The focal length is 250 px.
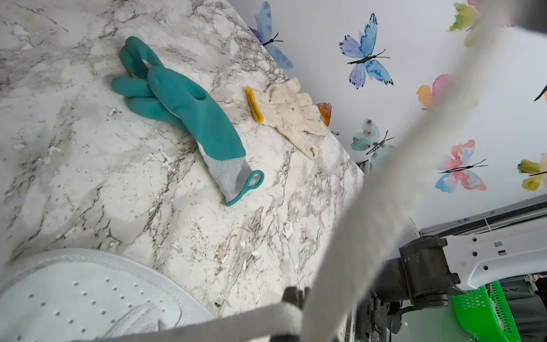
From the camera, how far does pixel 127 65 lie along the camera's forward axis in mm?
289

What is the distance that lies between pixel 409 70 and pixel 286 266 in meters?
0.449

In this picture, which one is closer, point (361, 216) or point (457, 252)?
point (361, 216)

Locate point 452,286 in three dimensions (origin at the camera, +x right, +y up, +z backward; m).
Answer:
(0.238, -0.143, -0.314)

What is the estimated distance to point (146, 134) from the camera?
28.3 cm

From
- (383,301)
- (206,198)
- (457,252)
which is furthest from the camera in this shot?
(383,301)

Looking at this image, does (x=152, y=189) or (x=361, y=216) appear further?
(x=152, y=189)

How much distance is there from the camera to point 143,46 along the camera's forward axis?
0.280m

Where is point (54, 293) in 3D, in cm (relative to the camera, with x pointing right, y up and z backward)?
(-12.2, -6.4, -15.8)

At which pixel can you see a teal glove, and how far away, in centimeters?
(179, 105), 27.9 centimeters

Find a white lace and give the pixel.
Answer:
(383, 200)

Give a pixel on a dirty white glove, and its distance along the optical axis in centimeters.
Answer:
(291,112), 47.5 centimeters

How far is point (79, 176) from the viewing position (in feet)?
0.762

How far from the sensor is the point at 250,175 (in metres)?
0.330

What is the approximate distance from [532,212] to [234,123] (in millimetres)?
709

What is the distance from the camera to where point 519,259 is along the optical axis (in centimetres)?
27.1

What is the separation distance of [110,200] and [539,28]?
0.949 ft

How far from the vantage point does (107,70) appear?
11.06 inches

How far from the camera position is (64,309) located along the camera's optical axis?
0.514 ft

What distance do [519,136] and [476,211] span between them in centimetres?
22.2
